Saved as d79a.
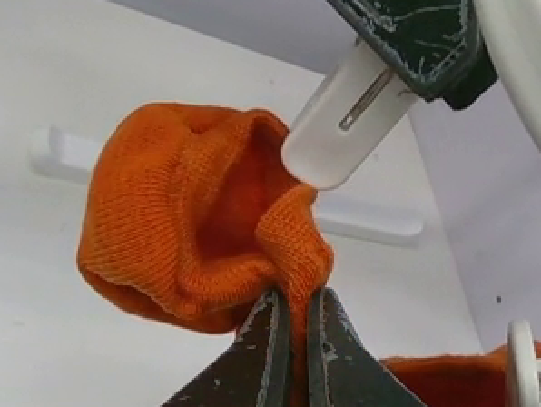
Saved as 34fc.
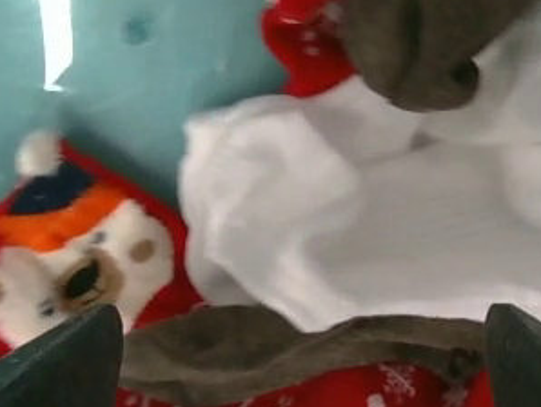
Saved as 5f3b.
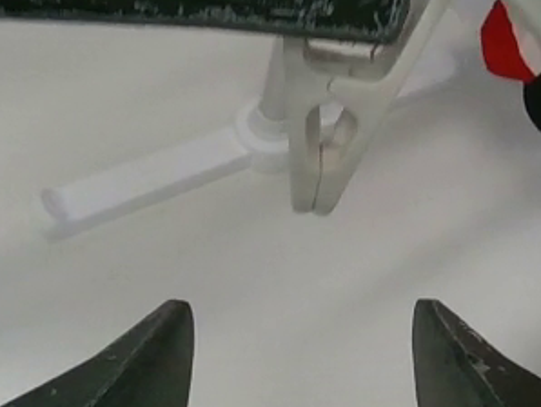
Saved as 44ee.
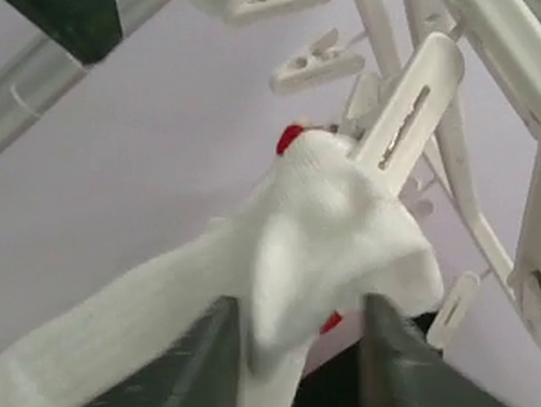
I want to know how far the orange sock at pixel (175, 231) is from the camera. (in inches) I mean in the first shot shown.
The camera is 5.5in from the orange sock at pixel (175, 231).

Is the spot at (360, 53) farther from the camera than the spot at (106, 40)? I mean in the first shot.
No

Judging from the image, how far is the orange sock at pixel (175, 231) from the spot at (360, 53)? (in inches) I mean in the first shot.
Somewhere around 1.9in.

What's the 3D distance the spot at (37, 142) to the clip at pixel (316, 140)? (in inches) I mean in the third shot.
That's roughly 18.2in.

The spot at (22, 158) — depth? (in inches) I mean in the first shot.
21.4in.

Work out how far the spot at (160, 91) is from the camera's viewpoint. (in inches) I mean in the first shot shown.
Approximately 26.1in.

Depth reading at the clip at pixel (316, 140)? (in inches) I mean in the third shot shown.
4.8in from the camera.

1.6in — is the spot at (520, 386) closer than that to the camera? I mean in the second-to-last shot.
No

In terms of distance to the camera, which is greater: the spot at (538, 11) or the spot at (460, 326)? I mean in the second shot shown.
Farther: the spot at (460, 326)

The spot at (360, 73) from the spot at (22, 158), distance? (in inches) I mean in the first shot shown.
It comes to 18.0in.

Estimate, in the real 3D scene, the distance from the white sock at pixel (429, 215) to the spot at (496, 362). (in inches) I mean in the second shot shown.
It comes to 2.4in.

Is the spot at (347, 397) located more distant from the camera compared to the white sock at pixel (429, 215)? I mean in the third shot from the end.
Yes

